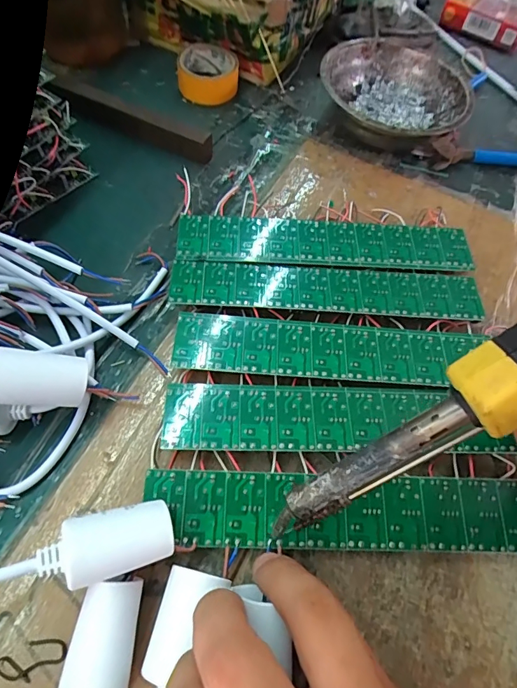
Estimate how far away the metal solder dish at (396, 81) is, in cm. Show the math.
Opposite edges: (319, 67), (469, 115)
Actual size ~ 13.5 cm
Apparent size = sqrt((469 - 319)**2 + (115 - 67)**2) = 157 px
Focal length ~ 430 px
Depth = focal length * actual size / apparent size = 430 * 13.5 / 157 = 37.0 cm
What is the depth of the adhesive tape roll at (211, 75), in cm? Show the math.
Opposite edges: (207, 44), (207, 106)
Actual size ~ 5.7 cm
Apparent size = 106 - 44 = 62 px
Depth = focal length * actual size / apparent size = 430 * 5.7 / 62 = 39.5 cm
